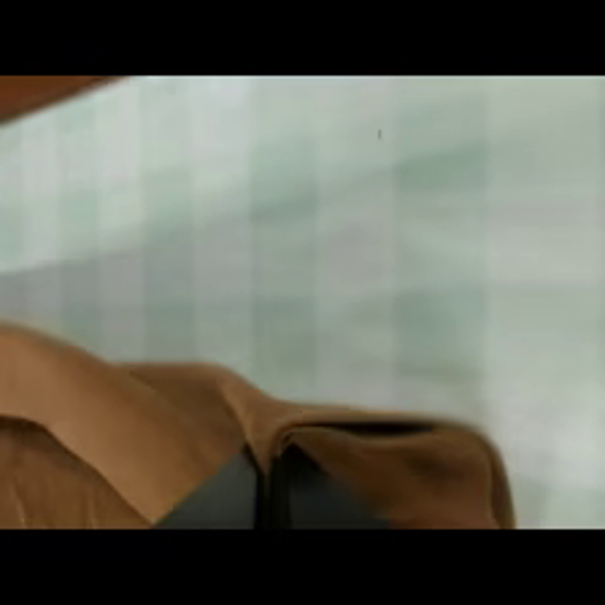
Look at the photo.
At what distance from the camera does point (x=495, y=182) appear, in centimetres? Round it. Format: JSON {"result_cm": 24}
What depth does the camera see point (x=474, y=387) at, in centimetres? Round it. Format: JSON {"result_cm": 25}
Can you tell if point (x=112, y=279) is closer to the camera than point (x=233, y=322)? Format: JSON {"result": false}
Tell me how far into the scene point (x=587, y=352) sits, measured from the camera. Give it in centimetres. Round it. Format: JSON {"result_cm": 22}
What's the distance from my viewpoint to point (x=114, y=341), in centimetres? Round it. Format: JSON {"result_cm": 38}
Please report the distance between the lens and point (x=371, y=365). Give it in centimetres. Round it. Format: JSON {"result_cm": 28}
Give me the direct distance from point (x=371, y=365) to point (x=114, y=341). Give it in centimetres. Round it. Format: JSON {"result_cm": 17}
